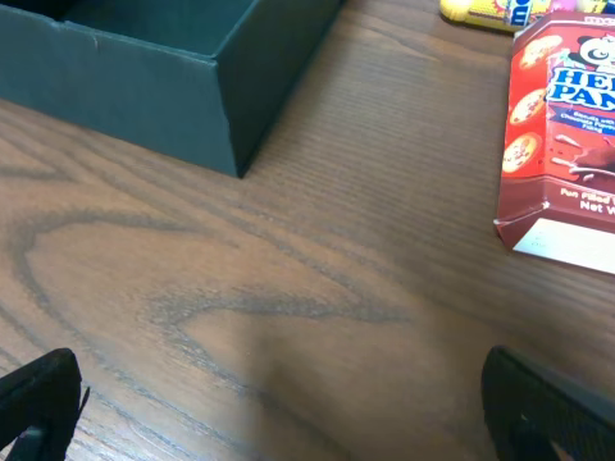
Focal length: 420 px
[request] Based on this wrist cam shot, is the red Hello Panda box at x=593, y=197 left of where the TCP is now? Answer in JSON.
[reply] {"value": false}
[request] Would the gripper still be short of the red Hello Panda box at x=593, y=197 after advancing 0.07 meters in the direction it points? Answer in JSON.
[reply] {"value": true}
